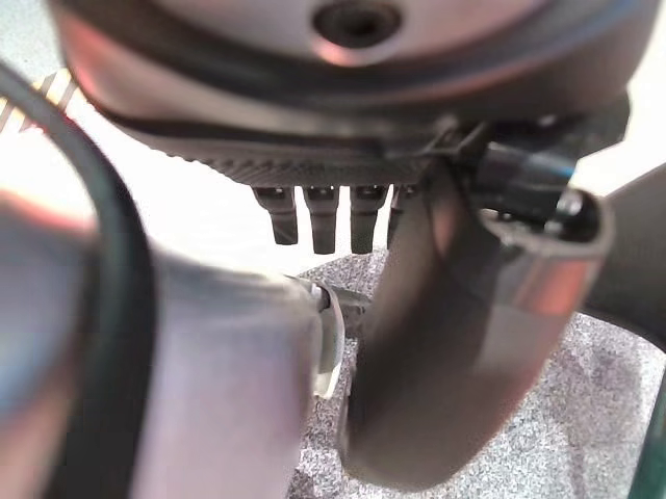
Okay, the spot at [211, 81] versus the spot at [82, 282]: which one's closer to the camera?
the spot at [211, 81]
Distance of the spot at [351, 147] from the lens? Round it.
6 cm
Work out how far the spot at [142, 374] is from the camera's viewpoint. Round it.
8 cm
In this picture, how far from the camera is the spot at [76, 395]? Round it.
6 cm
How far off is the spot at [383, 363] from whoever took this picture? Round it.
8 cm
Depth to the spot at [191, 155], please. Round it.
7 cm
